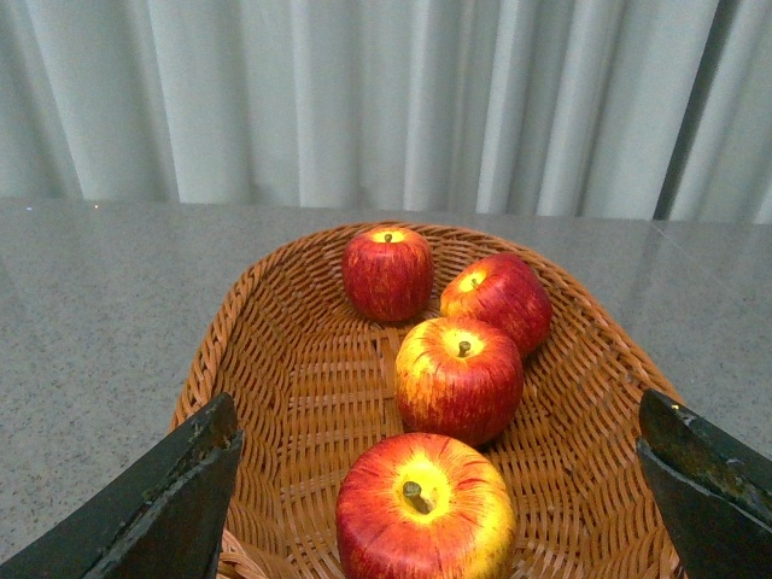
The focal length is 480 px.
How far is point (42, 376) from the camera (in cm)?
33.8
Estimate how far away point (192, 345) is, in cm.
37.4
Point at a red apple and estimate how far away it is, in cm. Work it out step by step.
Position in the image: (387, 268)
Edges: (387, 227), (387, 321)
Size in the image = 321 - 227 = 94 px
Actual size ≈ 7.2 cm
Depth = focal length × actual size / size in the image = 480 × 7.2 / 94 = 36.8 cm
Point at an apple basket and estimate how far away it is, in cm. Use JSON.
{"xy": [304, 367], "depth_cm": 33.6}
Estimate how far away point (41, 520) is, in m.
0.241
